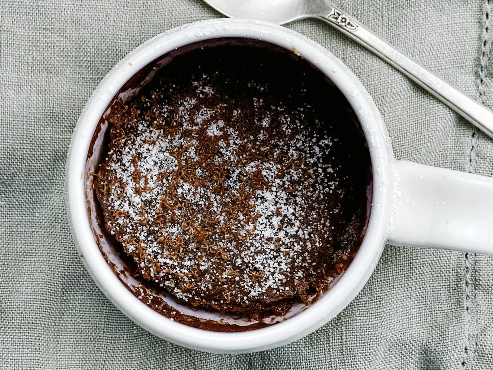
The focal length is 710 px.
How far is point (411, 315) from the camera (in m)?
0.232
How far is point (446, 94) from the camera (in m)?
0.222
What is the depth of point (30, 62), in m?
0.225
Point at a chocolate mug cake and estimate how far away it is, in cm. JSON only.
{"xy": [235, 181], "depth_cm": 20.1}
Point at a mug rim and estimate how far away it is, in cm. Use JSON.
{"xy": [337, 290], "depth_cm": 18.2}
